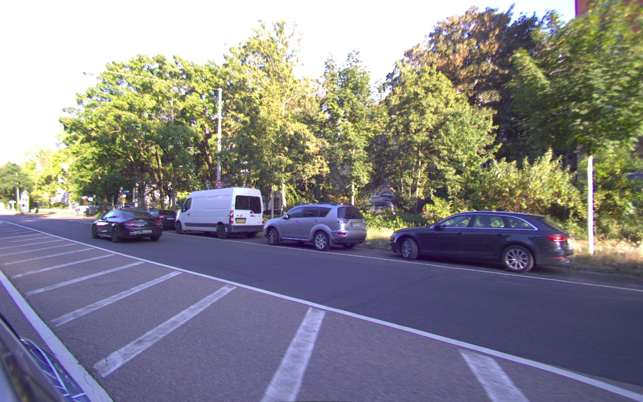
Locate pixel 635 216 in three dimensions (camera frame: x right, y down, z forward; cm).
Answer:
(1110, 55, 1164)

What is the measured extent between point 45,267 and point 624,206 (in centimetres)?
1890

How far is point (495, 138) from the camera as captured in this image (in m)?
15.2

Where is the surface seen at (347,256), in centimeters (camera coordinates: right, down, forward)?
(101, 182, 1108)

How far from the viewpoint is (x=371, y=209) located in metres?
22.1

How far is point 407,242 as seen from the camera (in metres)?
9.81

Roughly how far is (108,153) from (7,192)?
70314 mm

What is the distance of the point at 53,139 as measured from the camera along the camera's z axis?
63350mm

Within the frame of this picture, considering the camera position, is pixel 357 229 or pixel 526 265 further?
pixel 357 229

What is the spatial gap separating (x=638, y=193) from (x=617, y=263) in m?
6.38

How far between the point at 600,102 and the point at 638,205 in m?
6.17

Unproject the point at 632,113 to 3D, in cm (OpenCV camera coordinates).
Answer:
(743, -198, 786)

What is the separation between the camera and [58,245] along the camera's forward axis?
1431 centimetres

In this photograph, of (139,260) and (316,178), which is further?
(316,178)

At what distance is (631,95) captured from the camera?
7797 mm

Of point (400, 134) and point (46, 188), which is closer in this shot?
point (400, 134)

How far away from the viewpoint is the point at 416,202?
20.5 m

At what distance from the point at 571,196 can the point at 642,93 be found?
236 inches

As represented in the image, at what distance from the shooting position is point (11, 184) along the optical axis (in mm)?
76047

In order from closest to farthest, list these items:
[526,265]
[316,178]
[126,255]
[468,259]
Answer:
[526,265], [468,259], [126,255], [316,178]

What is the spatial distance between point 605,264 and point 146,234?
1452 cm

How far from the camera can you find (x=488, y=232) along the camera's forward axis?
8343 millimetres

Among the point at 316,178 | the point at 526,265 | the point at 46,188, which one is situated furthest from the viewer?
the point at 46,188
